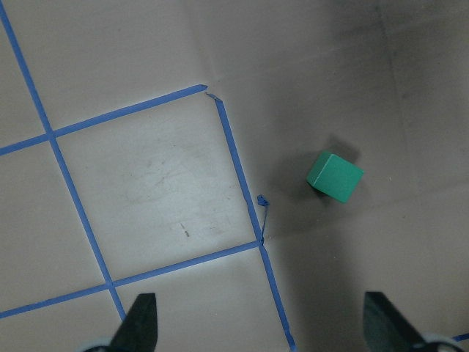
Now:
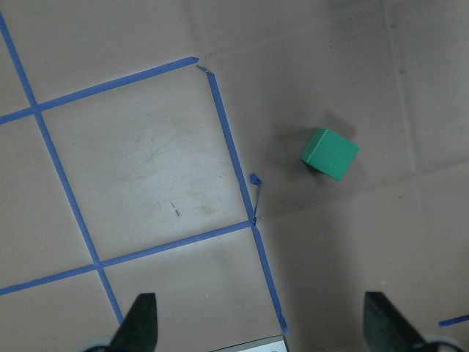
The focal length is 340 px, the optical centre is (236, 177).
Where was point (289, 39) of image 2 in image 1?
[294, 67]
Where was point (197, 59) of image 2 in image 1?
[206, 87]
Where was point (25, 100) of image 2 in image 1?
[41, 127]
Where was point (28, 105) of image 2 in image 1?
[44, 132]
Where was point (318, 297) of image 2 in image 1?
[325, 315]
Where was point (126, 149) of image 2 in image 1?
[137, 172]
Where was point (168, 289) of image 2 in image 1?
[178, 307]
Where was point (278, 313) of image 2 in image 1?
[286, 331]
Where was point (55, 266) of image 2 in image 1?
[68, 286]
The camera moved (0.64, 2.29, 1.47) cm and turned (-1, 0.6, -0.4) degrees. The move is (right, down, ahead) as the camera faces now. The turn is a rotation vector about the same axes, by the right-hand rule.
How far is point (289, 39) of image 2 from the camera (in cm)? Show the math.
Same point in image 1: (294, 67)
Lens distortion: small
With the camera's turn undone = (294, 67) rotated by (1, -0.6, 0.4) degrees = (291, 61)
Parallax in y = 61 - 39 = 22 px
Pixels from centre = 61 - 177 = -116 px
Depth = (focal length * move down - pixels from centre * move ahead) / parallax = (340 * 2.29 - (-116) * 1.47) / 22 = (778.6 - (-170.52)) / 22 = 949.12 / 22 = 43.1 cm
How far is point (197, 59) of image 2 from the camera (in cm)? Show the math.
Same point in image 1: (206, 87)
Lens distortion: small
With the camera's turn undone = (206, 87) rotated by (1, -0.6, 0.4) degrees = (203, 80)
Parallax in y = 80 - 59 = 21 px
Pixels from centre = 80 - 177 = -97 px
Depth = (focal length * move down - pixels from centre * move ahead) / parallax = (340 * 2.29 - (-97) * 1.47) / 21 = (778.6 - (-142.59)) / 21 = 921.19 / 21 = 43.9 cm
